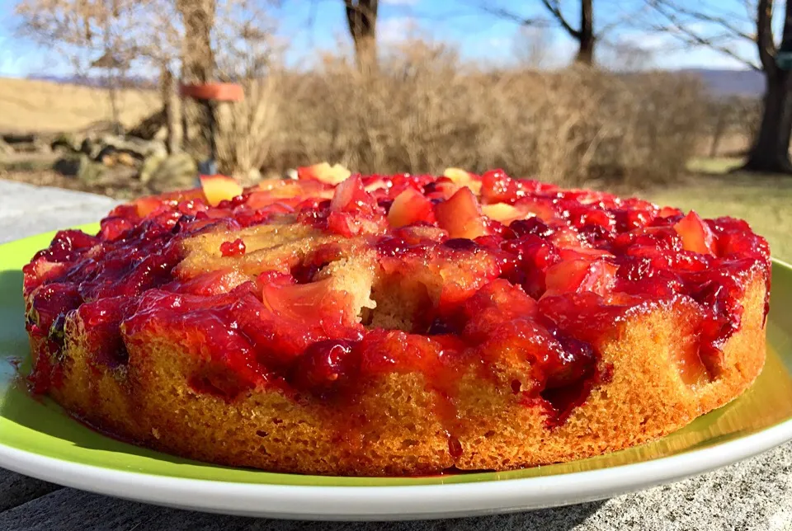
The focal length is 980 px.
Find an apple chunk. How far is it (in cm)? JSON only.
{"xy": [581, 277], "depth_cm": 29.9}
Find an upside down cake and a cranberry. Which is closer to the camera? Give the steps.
Upside down cake: at (393, 320), depth ≈ 30.6 cm
Cranberry: at (326, 366), depth ≈ 27.1 cm
Depths: 27.1 < 30.6
Closer: cranberry
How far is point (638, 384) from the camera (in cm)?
28.8
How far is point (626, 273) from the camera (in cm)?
31.9
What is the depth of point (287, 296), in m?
0.290
